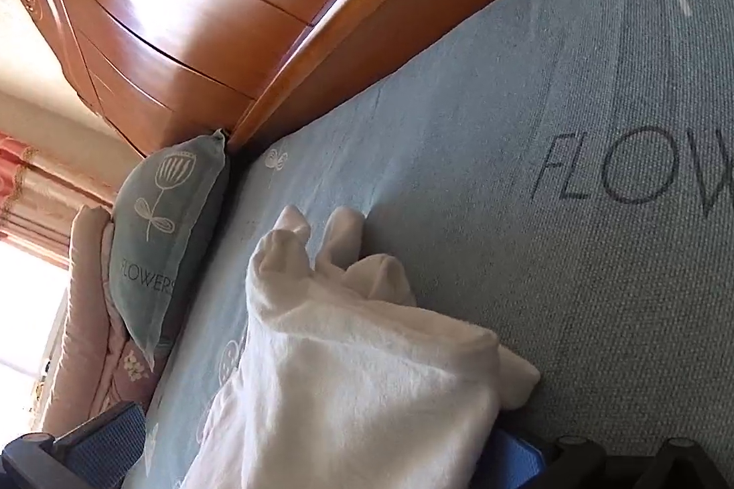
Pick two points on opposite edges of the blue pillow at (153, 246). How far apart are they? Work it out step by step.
Real size ≈ 35.8 cm
Edges: (126, 325), (190, 140)
Apparent size = √((190 − 126)² + (325 − 140)²) = 196 px
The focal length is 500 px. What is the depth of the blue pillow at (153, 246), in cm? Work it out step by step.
Depth = focal length × real size ÷ apparent size = 500 × 35.8 ÷ 196 = 91.3 cm
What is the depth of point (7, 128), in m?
2.284
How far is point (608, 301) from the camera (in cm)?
10.4
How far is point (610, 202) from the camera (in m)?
0.112
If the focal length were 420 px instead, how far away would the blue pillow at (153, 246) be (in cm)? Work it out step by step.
Depth = focal length × real size ÷ apparent size = 420 × 35.8 ÷ 196 = 76.7 cm
